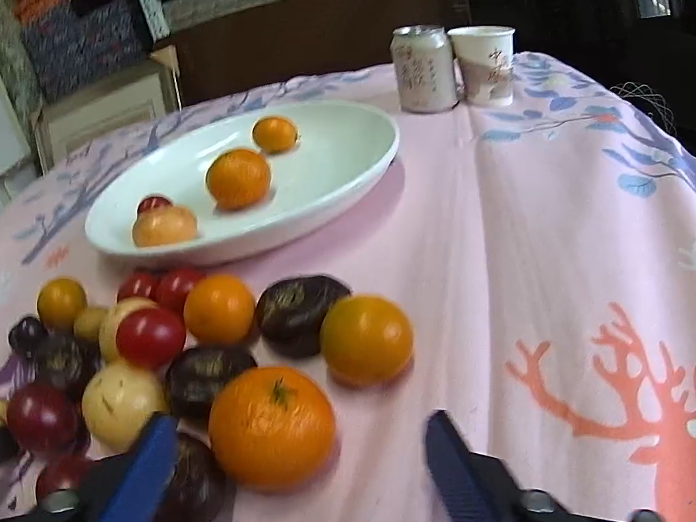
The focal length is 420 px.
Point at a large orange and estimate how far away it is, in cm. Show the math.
Location: (272, 427)
Edges: (219, 464), (325, 393)
Span in the image = sqrt((325 - 219)^2 + (464 - 393)^2) = 128 px
Real span ≈ 4.4 cm
Depth = focal length * real span / span in the image = 420 * 4.4 / 128 = 14.4 cm
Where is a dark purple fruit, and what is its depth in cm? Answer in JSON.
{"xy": [190, 485], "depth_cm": 13.6}
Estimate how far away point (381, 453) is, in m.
0.15
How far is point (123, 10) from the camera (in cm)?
106.1
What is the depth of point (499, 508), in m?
0.07
